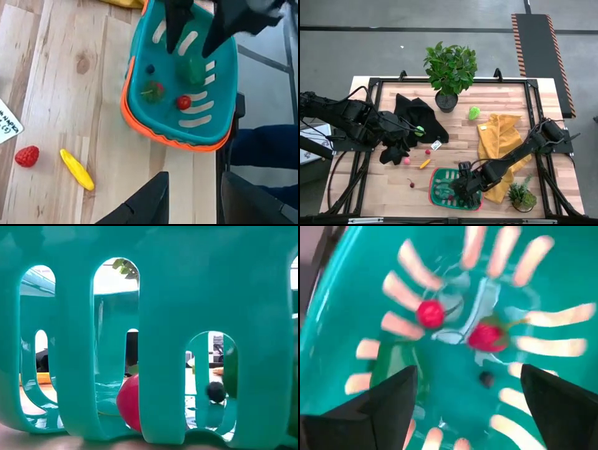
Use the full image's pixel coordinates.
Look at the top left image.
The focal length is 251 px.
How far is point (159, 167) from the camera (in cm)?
40.6
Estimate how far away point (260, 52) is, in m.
2.034
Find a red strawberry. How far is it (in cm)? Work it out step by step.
Position in the image: (26, 157)
Opposite edges: (27, 146), (27, 168)
Span in the image = 168 - 146 = 22 px
Actual span ~ 2.6 cm
Distance = focal length * actual span / span in the image = 251 * 2.6 / 22 = 29.7 cm
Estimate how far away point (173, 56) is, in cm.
46.5
